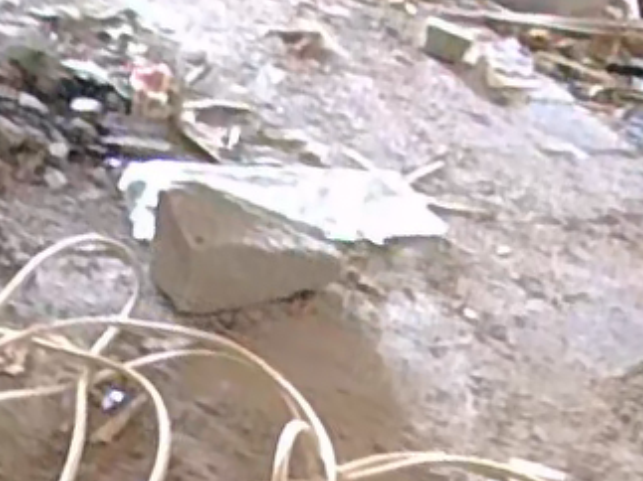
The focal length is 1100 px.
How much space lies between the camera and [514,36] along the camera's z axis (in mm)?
2148

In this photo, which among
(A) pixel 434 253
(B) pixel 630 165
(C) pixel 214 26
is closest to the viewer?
(A) pixel 434 253

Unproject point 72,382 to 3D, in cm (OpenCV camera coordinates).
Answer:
(-23.4, 13.4, 102.2)

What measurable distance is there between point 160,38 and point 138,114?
32.9 centimetres

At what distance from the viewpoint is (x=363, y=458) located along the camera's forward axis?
3.243 feet

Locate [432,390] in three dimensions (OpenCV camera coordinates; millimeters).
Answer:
(111, 150, 1115)

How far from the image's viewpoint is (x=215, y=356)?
1.086 m

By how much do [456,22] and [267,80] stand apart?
54.2 cm

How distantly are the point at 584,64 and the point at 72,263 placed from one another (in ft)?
4.086

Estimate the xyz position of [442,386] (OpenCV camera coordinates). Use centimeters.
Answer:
(12.2, 14.7, 112.3)

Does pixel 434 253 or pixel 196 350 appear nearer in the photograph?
pixel 196 350

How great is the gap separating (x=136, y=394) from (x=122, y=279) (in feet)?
0.702

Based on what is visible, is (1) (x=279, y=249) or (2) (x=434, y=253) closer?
(1) (x=279, y=249)

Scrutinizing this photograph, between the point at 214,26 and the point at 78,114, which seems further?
the point at 214,26

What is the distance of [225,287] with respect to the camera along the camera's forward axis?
1.142 m

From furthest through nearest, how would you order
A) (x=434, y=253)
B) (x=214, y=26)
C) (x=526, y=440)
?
1. (x=214, y=26)
2. (x=434, y=253)
3. (x=526, y=440)

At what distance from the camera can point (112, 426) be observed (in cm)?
97.3

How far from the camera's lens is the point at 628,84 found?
6.847ft

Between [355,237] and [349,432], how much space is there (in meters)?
0.383

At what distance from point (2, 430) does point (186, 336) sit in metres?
0.223

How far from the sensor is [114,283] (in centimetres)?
118.4

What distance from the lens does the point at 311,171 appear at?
148.1 cm

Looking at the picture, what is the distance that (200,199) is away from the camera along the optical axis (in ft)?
3.744
